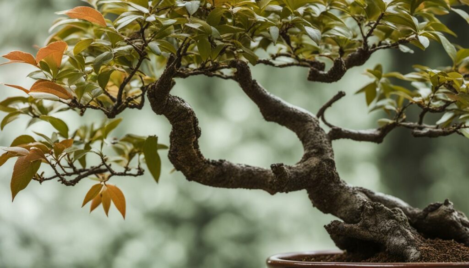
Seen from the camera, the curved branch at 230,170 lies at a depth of 615mm.
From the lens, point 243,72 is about 610mm away.
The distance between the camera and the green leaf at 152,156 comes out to 592mm.
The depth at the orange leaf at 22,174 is 531mm.
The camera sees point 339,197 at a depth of 645mm.
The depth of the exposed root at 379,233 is 602mm.
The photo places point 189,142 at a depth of 586mm.
